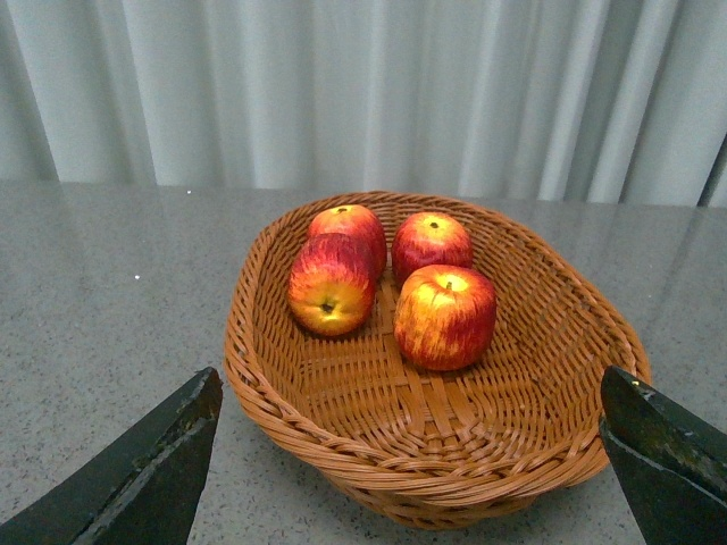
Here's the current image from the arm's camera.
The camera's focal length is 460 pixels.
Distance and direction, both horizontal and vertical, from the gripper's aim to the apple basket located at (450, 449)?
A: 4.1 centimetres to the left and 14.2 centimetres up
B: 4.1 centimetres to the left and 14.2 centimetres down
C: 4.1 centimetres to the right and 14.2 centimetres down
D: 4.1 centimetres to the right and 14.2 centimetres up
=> C
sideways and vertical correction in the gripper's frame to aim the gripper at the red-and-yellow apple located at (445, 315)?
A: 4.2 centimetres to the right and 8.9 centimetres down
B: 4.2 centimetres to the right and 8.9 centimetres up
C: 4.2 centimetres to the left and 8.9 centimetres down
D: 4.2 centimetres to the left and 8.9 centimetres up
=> A
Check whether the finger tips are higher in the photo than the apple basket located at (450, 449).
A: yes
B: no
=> A
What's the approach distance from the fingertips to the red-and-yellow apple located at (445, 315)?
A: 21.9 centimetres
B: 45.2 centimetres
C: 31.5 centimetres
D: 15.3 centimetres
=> D
